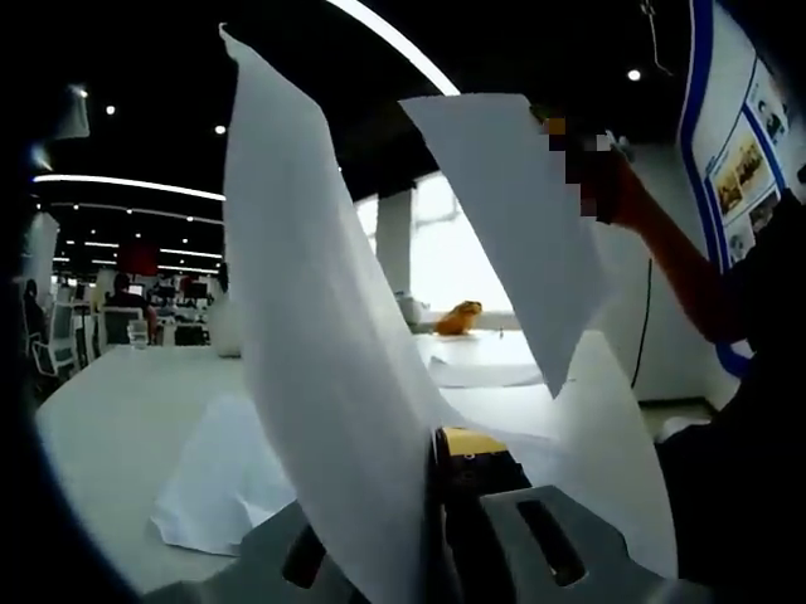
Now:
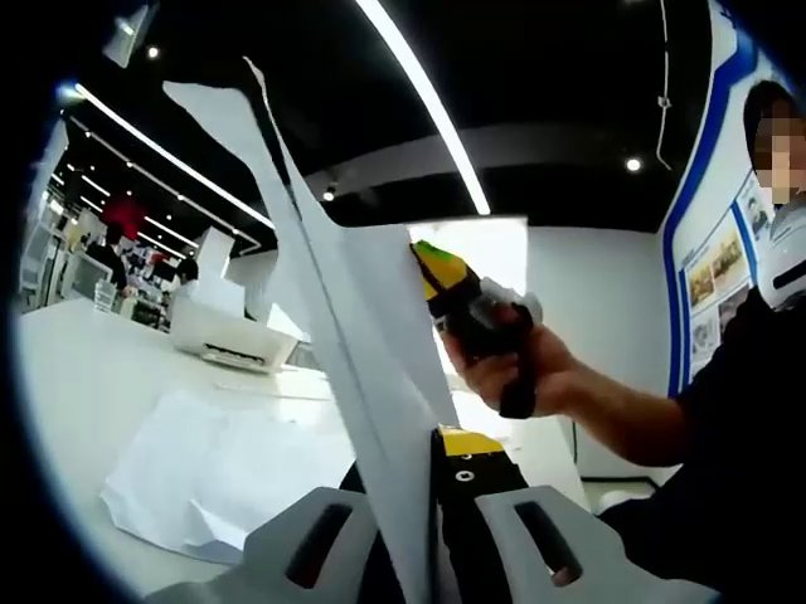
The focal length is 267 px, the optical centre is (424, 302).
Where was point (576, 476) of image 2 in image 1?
[633, 403]
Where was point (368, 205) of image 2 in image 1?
[378, 165]
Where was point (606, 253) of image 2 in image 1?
hidden
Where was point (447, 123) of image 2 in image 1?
[434, 67]
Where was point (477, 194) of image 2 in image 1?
hidden
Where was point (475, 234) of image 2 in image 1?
hidden
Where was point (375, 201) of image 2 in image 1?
[385, 159]
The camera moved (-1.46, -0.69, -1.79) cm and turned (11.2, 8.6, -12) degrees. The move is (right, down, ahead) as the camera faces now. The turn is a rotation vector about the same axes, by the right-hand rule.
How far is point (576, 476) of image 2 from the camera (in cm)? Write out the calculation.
In image 1: (633, 403)
Lens distortion: too large to triangulate
Estimated depth ~ 26.7 cm
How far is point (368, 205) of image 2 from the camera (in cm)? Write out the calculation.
In image 1: (378, 165)
Lens distortion: too large to triangulate
Estimated depth ~ 345.2 cm
